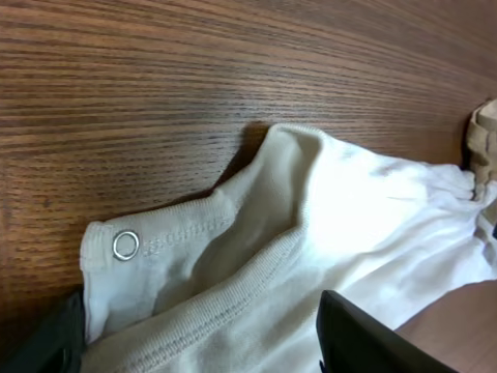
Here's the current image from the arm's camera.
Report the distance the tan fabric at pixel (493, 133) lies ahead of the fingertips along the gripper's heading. 17.6 cm
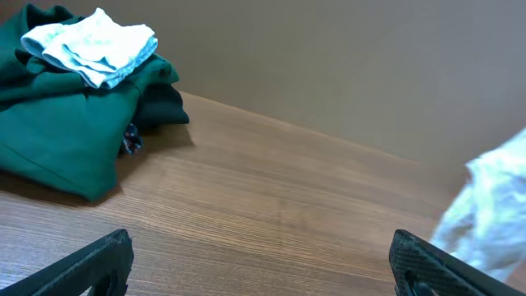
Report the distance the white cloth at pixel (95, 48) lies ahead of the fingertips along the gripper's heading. 27.1 cm
